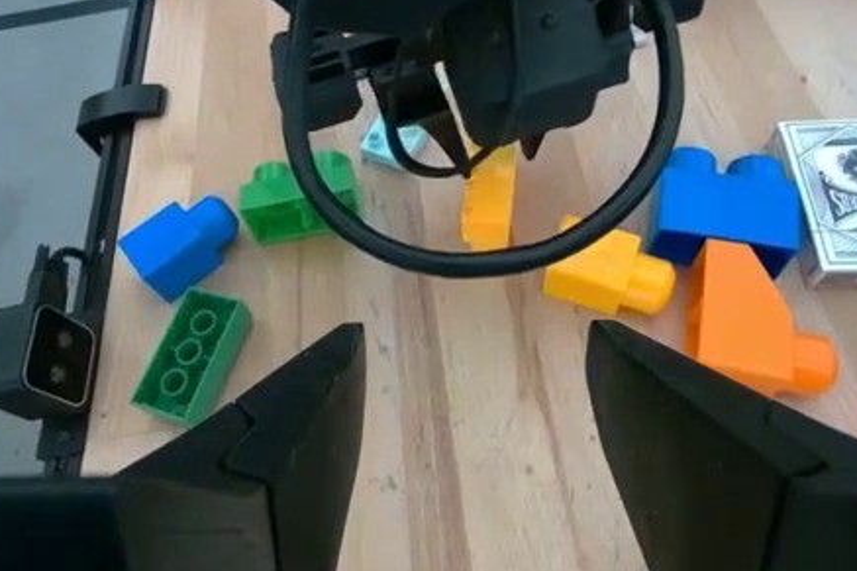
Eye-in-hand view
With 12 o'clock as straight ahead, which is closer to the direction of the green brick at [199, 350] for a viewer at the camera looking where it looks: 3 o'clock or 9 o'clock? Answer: 9 o'clock.
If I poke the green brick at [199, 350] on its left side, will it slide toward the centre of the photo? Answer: Yes.
